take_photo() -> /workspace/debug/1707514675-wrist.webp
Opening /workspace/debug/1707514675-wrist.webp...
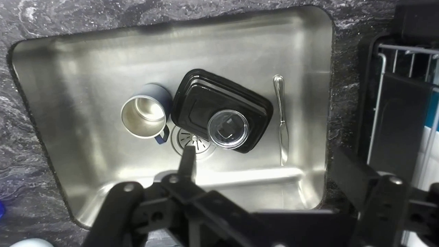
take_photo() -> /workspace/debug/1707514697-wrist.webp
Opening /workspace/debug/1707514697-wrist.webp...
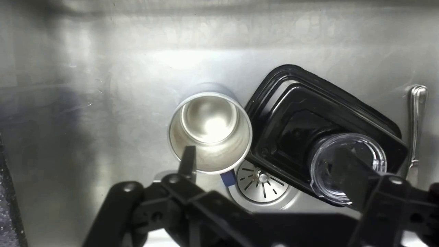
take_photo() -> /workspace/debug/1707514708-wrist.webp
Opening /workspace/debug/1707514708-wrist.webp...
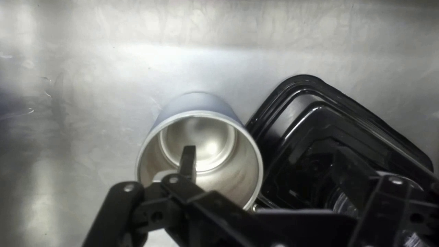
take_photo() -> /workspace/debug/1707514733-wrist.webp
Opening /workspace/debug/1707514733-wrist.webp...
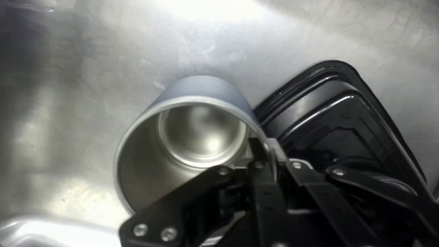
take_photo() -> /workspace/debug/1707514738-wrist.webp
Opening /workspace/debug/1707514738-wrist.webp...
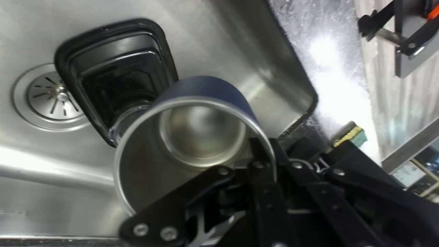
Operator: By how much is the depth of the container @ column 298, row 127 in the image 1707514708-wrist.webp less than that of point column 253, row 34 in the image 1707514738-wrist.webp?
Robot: 181mm
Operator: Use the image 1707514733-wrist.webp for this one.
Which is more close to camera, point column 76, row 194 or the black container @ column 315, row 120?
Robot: the black container @ column 315, row 120
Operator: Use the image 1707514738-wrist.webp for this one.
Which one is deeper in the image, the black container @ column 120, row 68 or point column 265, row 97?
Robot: point column 265, row 97
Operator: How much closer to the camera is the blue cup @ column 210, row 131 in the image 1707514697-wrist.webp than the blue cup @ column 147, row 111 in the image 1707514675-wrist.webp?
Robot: 226mm
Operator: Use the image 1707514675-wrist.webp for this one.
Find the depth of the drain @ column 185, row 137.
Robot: around 613mm
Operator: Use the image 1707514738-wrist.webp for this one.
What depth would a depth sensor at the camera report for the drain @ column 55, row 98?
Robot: around 343mm
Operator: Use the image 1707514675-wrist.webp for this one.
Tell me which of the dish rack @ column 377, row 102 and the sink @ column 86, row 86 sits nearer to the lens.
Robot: the dish rack
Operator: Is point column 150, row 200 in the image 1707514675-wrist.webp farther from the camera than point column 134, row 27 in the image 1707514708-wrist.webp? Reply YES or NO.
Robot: NO
